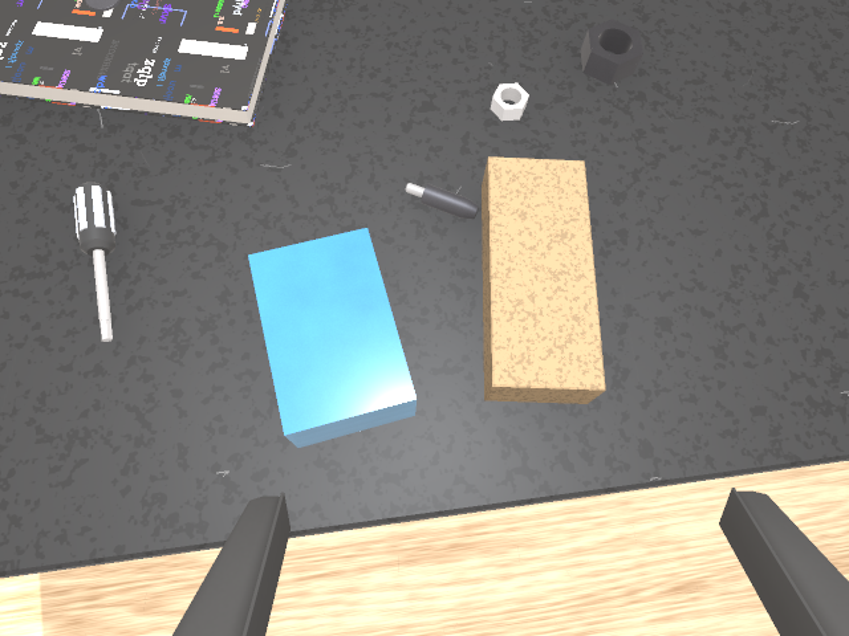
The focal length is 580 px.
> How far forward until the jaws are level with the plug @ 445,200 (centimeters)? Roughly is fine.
22
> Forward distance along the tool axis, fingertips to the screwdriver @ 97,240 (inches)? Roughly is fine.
8
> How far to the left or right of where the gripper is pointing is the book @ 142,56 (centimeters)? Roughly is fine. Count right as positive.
-18
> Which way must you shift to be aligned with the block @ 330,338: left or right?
left
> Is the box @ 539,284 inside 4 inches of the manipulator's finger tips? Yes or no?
No.
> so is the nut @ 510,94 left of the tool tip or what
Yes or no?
No.
